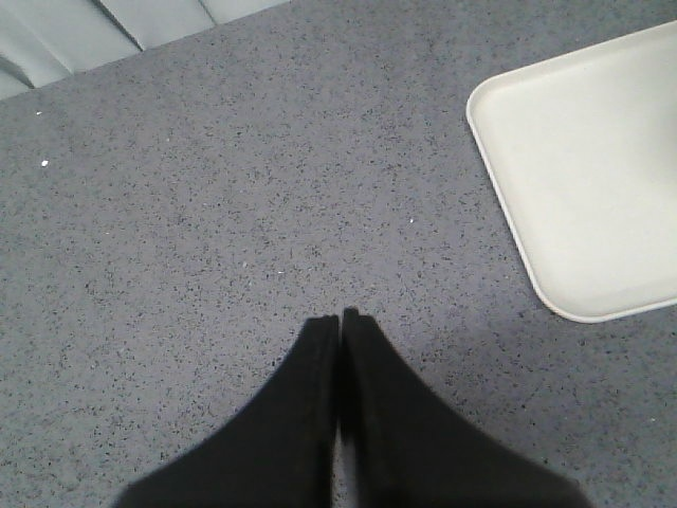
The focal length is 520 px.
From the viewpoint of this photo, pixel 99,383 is 0.418 m away.
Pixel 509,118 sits 0.433 m from the camera.
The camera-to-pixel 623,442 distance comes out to 0.314 m.
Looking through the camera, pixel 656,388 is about 0.322 m away.
